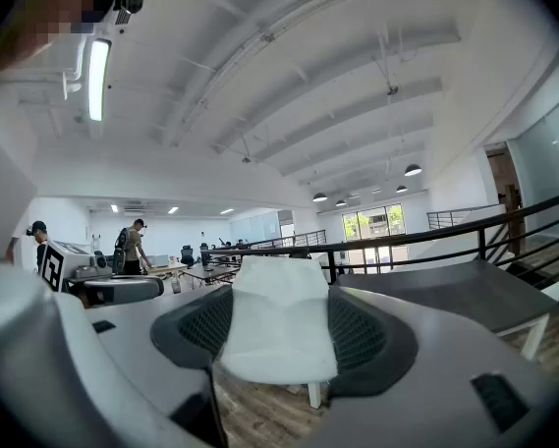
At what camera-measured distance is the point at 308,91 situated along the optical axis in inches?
81.42

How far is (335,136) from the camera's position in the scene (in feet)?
12.741

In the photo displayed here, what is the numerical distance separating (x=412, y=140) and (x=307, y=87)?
13.911 ft

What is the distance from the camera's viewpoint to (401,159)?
4606mm

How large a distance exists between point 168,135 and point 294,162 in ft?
13.998

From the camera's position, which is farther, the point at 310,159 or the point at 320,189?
the point at 320,189

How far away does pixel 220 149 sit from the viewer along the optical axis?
3683mm

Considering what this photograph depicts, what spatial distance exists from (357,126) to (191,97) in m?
4.048

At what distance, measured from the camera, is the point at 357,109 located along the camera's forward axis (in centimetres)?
274.3

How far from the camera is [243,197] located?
14.683 feet

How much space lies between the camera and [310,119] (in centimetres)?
321.0

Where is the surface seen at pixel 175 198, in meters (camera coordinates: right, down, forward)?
(-2.348, -0.544, 2.945)

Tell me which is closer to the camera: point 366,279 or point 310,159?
point 366,279

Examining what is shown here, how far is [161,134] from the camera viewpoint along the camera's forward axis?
250.3 cm

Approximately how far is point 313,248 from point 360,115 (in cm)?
349.7

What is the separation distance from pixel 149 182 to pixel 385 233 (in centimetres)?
869.0

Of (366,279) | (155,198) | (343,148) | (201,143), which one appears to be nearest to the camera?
(366,279)

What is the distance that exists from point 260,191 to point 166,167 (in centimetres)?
300.0

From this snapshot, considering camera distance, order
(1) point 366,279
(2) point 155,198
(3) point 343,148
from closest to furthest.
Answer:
(1) point 366,279 → (2) point 155,198 → (3) point 343,148

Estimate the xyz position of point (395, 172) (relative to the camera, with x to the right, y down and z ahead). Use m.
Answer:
(5.383, -2.354, 5.610)

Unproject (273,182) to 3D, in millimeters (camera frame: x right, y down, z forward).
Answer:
(-234, -1627, 5649)

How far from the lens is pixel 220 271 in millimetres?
2117

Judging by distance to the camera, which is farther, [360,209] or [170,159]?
[360,209]
